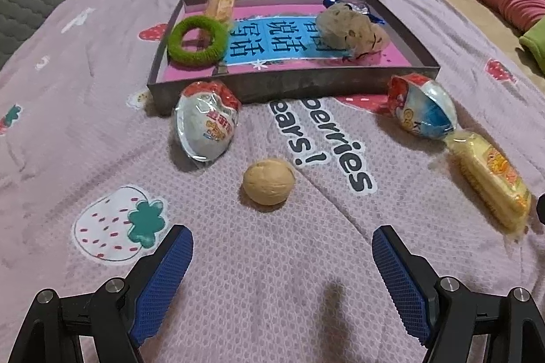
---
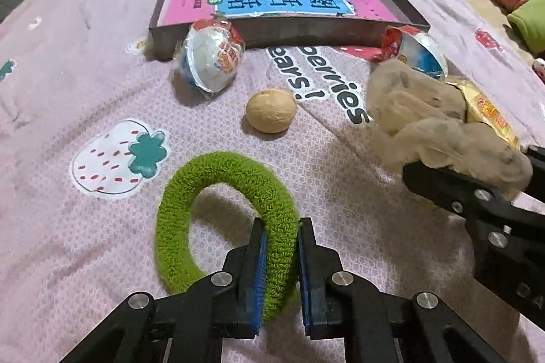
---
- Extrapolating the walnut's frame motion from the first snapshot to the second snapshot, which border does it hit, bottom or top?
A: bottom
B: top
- B
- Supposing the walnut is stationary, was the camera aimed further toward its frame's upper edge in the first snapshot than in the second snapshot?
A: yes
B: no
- A
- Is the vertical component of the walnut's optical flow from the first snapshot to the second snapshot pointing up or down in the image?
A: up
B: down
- A
